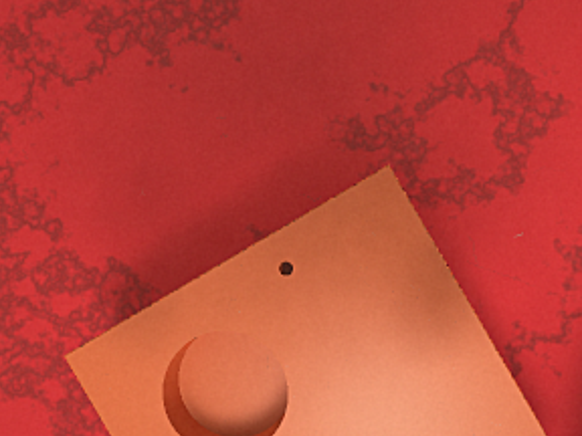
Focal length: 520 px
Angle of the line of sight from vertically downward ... 7 degrees
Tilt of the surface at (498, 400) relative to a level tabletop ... 0 degrees
